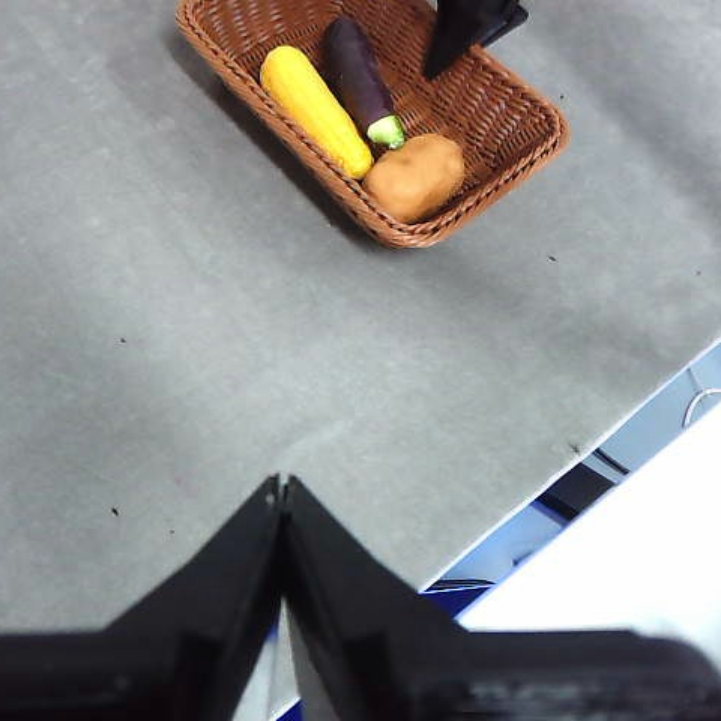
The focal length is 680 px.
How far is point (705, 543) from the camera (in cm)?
45.8
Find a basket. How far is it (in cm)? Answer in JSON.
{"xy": [508, 131], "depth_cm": 52.9}
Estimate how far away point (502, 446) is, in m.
0.474
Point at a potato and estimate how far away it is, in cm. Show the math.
Location: (412, 179)
Edge pixels: (394, 151), (444, 201)
Span in pixels = sqrt((444 - 394)^2 + (201 - 151)^2) = 71 px
Physical span ≈ 5.3 cm
Depth = focal length * physical span / span in pixels = 680 * 5.3 / 71 = 50.8 cm
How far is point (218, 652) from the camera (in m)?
0.073
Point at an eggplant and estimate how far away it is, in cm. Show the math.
Location: (358, 86)
Edge pixels: (337, 94), (381, 77)
Span in pixels = sqrt((381 - 337)^2 + (94 - 77)^2) = 47 px
Physical span ≈ 3.6 cm
Depth = focal length * physical span / span in pixels = 680 * 3.6 / 47 = 52.1 cm
